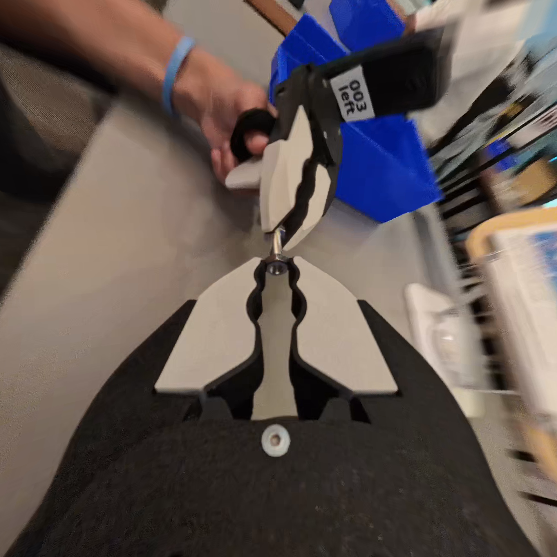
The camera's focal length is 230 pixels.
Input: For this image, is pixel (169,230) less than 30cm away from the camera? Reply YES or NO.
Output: YES.
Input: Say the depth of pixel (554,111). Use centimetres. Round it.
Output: Roughly 85cm.
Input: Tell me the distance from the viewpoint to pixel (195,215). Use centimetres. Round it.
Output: Roughly 24cm.
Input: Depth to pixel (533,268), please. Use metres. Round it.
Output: Roughly 0.31m.
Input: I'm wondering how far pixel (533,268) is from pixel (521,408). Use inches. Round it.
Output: Roughly 7in.
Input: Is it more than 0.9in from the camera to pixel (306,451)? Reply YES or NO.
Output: YES.
